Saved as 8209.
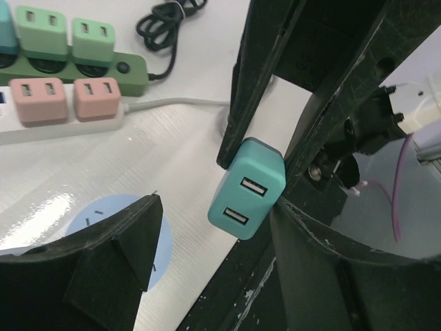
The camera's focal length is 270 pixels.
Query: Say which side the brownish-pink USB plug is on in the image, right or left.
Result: left
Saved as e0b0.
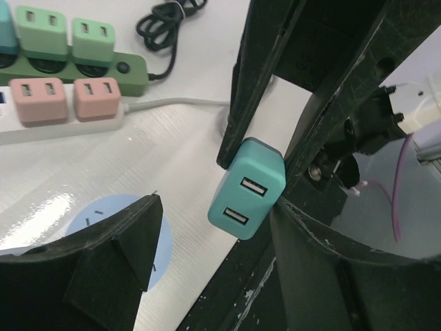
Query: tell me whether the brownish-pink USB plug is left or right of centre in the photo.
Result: left
